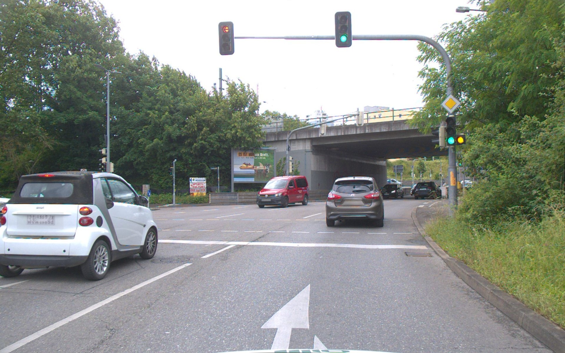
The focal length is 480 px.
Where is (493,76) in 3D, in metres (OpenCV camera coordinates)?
(5.68, -2.54, 13.06)

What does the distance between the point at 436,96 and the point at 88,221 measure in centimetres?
1278

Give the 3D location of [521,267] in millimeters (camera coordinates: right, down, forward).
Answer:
(3133, 1193, 6338)

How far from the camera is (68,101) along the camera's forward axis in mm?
45132

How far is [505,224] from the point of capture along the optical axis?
9384mm

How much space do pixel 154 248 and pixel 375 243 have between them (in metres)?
4.91

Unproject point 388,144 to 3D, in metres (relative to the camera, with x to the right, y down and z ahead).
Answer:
(10.02, -2.69, 46.84)

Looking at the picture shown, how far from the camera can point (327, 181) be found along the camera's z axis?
47.3m

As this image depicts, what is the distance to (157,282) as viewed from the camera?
677 centimetres

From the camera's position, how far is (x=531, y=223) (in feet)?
29.5

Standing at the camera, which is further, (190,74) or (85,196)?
(190,74)

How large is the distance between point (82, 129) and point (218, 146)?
16017 millimetres

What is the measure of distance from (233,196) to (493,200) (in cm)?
2812

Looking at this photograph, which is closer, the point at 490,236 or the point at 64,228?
the point at 64,228

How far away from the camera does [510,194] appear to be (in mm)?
9825

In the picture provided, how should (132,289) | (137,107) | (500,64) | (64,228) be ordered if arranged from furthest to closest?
(137,107), (500,64), (64,228), (132,289)

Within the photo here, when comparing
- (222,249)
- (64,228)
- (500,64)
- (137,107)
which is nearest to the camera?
(64,228)

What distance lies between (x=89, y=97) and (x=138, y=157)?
1050 cm

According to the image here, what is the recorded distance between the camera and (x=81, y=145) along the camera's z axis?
146 ft

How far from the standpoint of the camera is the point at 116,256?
24.5 ft

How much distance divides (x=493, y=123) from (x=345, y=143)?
3115 cm

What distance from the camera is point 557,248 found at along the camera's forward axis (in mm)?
7006

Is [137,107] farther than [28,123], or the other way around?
[137,107]
